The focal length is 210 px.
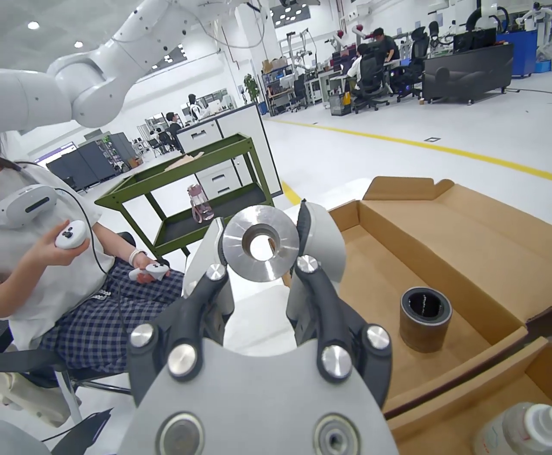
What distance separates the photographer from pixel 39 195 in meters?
0.52

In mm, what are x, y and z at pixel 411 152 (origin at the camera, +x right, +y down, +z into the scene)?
(1383, -648, 1911)

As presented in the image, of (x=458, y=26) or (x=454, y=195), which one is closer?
(x=454, y=195)

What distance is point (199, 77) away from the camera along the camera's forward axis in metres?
5.19

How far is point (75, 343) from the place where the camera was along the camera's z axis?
0.51m

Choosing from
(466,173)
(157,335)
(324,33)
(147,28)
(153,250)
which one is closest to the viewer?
(157,335)

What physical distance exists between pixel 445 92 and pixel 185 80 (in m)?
5.53

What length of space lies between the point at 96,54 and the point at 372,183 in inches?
24.24

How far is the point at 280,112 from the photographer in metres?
5.79

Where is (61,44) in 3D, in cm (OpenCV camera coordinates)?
(-418.3, -356.6, 367.3)

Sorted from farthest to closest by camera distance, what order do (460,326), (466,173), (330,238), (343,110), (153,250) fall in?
(343,110)
(466,173)
(153,250)
(460,326)
(330,238)

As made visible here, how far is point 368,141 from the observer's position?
2.48 meters

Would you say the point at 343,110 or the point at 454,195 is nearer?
the point at 454,195

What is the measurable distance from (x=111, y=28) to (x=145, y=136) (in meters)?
2.31

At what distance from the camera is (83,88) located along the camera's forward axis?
1.221ft

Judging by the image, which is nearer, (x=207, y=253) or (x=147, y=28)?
(x=207, y=253)

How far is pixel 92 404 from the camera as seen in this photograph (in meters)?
0.66

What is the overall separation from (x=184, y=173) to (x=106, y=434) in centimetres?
87.0

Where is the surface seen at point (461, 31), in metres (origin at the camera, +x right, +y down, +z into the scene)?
(2.615, -2.538, 2.367)

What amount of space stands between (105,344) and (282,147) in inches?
129.51

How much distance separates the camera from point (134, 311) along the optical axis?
571 millimetres

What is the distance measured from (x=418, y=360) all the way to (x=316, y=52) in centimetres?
631.2

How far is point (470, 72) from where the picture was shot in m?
2.32
